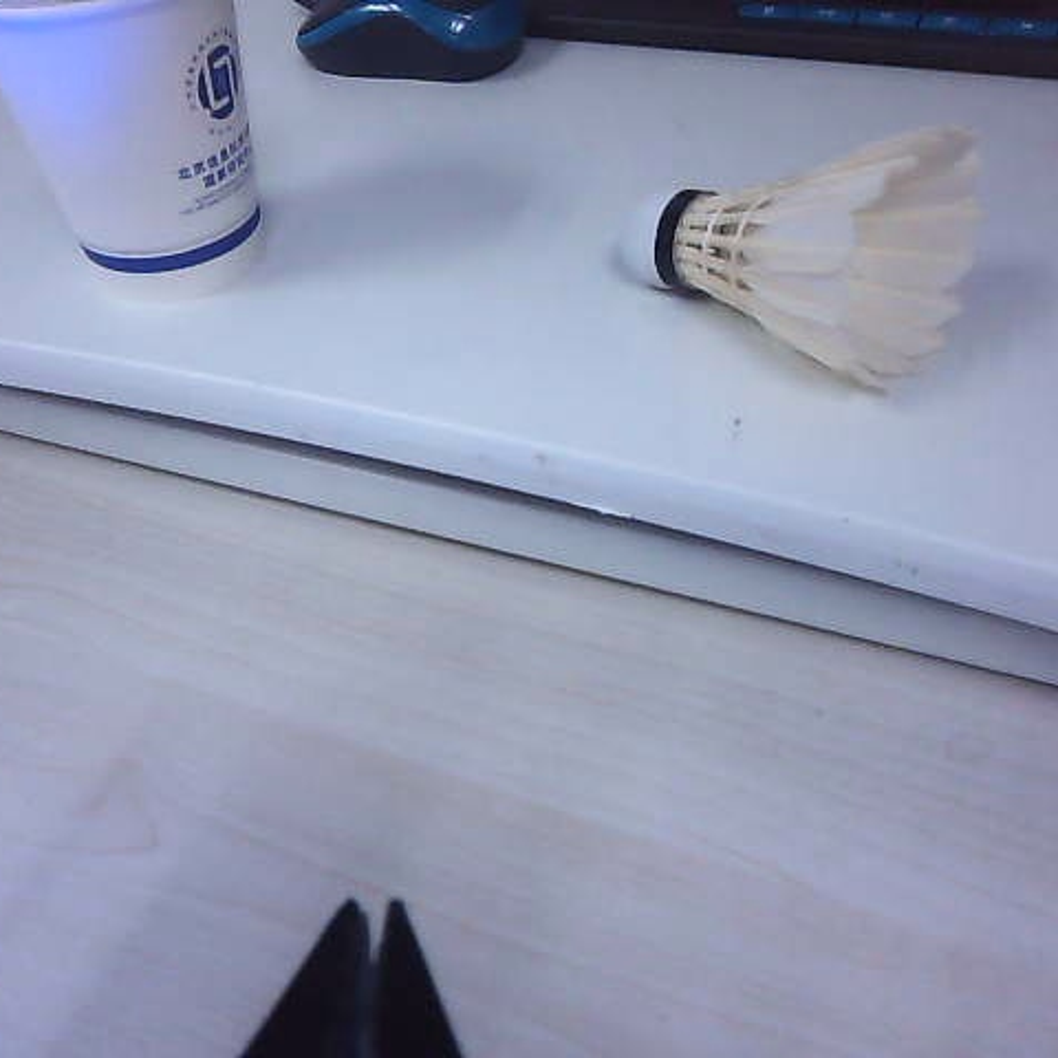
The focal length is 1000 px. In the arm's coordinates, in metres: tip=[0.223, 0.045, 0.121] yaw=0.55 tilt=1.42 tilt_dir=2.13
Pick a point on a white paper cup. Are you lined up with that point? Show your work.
White paper cup: at (124, 98)
Going straight down, the gripper lands: below the picture
Gap right in the picture ~ -0.083 m
Gap up in the picture ~ 0.214 m
Picture right, in the arm's axes = (cos(yaw), sin(yaw)) = (cos(0.55), sin(0.55)) = (0.853, 0.523)
Picture up, in the arm's axes = (-sin(yaw), cos(yaw)) = (-0.523, 0.853)
Move = gap right * picture right + gap up * picture up = -0.083 * (0.853, 0.523) + 0.214 * (-0.523, 0.853) = (-0.183, 0.139) m
New position = tip + move = (0.223, 0.045) + (-0.183, 0.139) = (0.040, 0.184) m
Length of the move = sqrt((-0.183)**2 + 0.139**2) = 0.230 m
Lined up (within 0.02 m)? 0.230 >= 0.02, so no
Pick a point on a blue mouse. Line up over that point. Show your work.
Blue mouse: at (355, 38)
Going straight down, the gripper lands: below the picture
Gap right in the picture ~ -0.049 m
Gap up in the picture ~ 0.391 m
Picture right, in the arm's axes = (cos(yaw), sin(yaw)) = (cos(0.55), sin(0.55)) = (0.853, 0.523)
Picture up, in the arm's axes = (-sin(yaw), cos(yaw)) = (-0.523, 0.853)
Move = gap right * picture right + gap up * picture up = -0.049 * (0.853, 0.523) + 0.391 * (-0.523, 0.853) = (-0.246, 0.308) m
New position = tip + move = (0.223, 0.045) + (-0.246, 0.308) = (-0.023, 0.353) m
Length of the move = sqrt((-0.246)**2 + 0.308**2) = 0.394 m
Lined up before moving (within 0.02 m)? 0.394 >= 0.02, so no
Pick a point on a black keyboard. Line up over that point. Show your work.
Black keyboard: at (1030, 38)
Going straight down, the gripper lands: below the picture
Gap right in the picture ~ 0.198 m
Gap up in the picture ~ 0.338 m
Picture right, in the arm's axes = (cos(yaw), sin(yaw)) = (cos(0.55), sin(0.55)) = (0.853, 0.523)
Picture up, in the arm's axes = (-sin(yaw), cos(yaw)) = (-0.523, 0.853)
Move = gap right * picture right + gap up * picture up = 0.198 * (0.853, 0.523) + 0.338 * (-0.523, 0.853) = (-0.008, 0.392) m
New position = tip + move = (0.223, 0.045) + (-0.008, 0.392) = (0.215, 0.437) m
Length of the move = sqrt((-0.008)**2 + 0.392**2) = 0.392 m
Lined up before moving (within 0.02 m)? 0.392 >= 0.02, so no
